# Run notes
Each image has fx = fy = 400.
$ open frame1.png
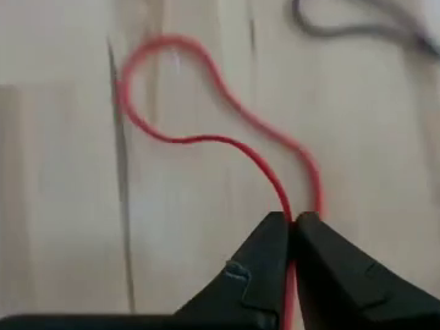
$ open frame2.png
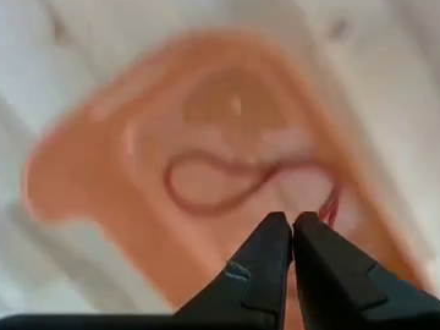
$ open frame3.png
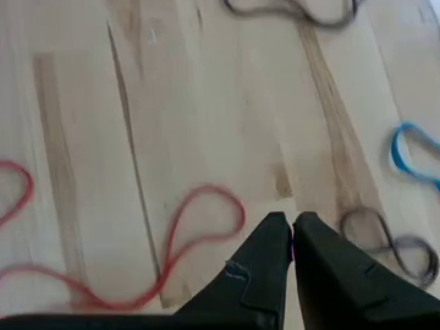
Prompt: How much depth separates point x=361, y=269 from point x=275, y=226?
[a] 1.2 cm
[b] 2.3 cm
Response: [b]

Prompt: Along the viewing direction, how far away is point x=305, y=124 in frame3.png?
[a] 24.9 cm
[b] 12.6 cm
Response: [a]

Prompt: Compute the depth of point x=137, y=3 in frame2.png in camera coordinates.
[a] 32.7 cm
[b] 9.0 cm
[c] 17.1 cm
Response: [c]

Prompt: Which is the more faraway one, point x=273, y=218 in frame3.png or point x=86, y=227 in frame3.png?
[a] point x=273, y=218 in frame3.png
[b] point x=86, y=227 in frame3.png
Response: [b]

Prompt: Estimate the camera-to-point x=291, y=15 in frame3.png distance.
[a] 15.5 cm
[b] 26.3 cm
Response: [b]

